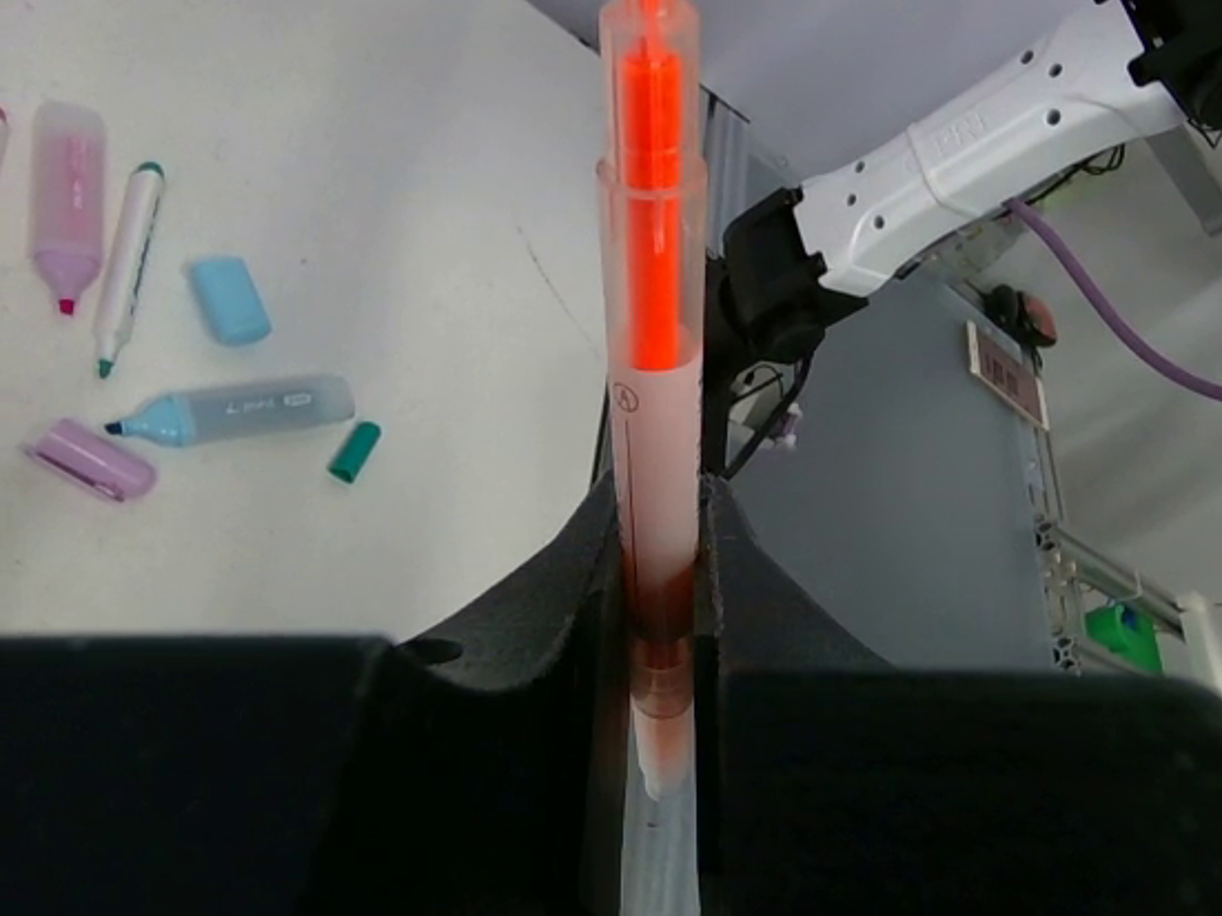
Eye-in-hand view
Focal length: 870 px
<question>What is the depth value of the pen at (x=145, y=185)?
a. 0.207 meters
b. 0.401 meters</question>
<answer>b</answer>
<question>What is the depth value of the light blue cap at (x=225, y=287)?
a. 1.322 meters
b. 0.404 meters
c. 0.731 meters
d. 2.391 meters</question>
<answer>b</answer>
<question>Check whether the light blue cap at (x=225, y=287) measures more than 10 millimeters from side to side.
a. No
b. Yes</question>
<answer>b</answer>
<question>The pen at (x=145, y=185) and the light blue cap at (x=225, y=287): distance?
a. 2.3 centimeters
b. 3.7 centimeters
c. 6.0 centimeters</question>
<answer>c</answer>
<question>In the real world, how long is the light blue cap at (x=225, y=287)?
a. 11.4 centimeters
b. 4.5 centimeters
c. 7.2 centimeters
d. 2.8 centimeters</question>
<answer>b</answer>
